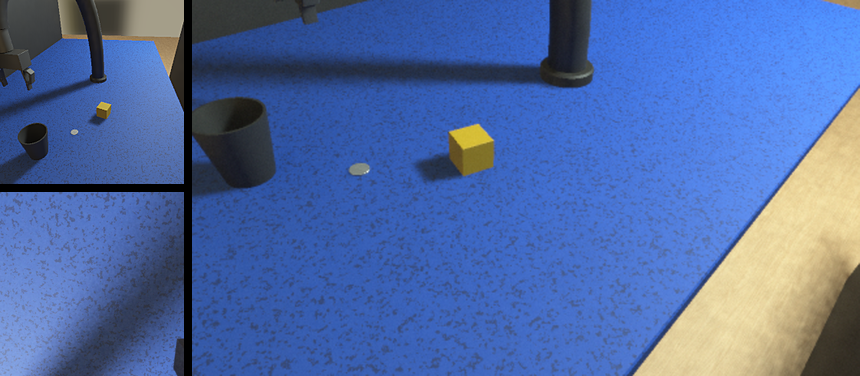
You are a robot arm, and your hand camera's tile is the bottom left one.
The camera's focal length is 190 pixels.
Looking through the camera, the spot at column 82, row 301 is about 21.7 cm away.
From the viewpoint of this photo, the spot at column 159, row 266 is 20.2 cm away.
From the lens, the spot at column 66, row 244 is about 19.9 cm away.
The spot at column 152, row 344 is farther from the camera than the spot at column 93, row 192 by 4.8 cm.
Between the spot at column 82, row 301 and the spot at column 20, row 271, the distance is 7.6 cm.
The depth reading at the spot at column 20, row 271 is 20.9 cm.
